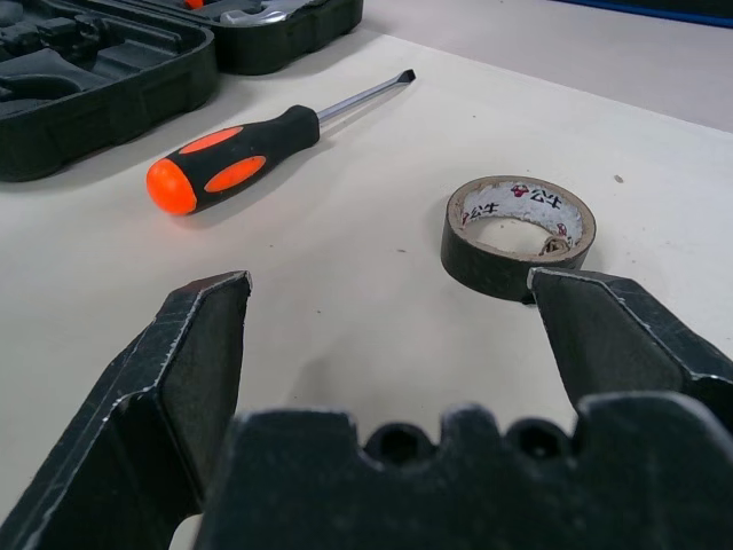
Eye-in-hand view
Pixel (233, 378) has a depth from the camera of 8.5 cm.
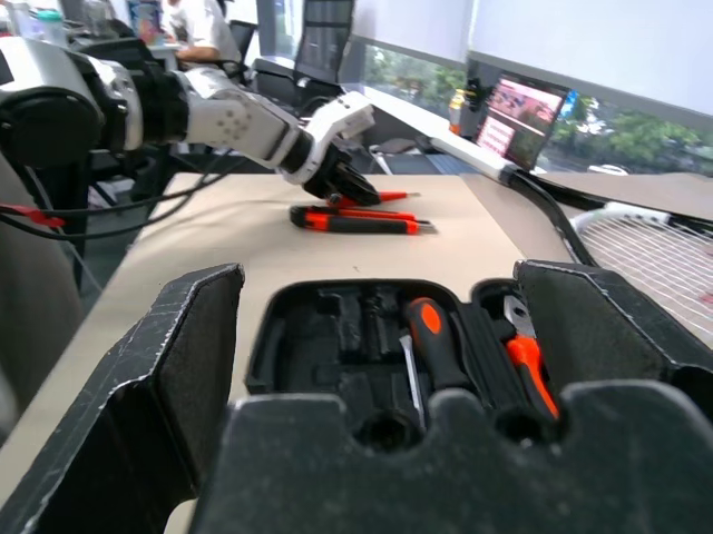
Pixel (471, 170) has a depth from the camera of 63.1 cm.
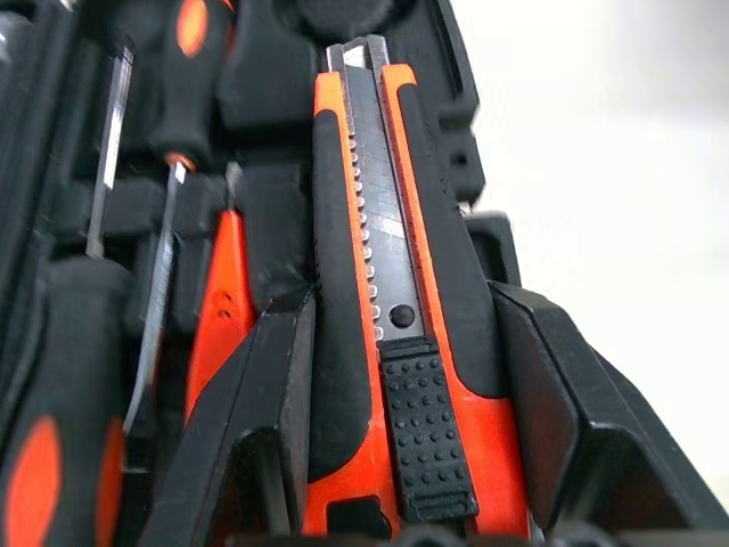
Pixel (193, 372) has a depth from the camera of 10.9 cm.
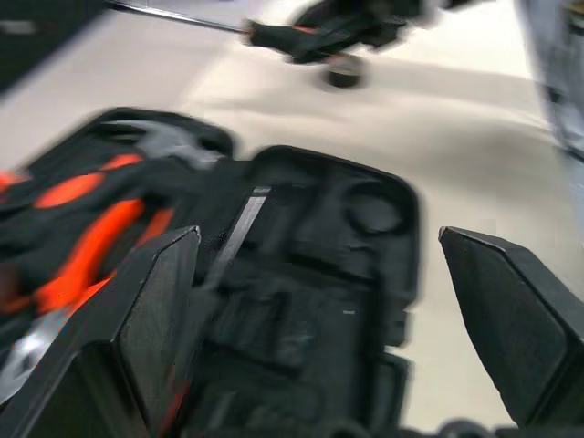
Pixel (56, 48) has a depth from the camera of 39.0 cm.
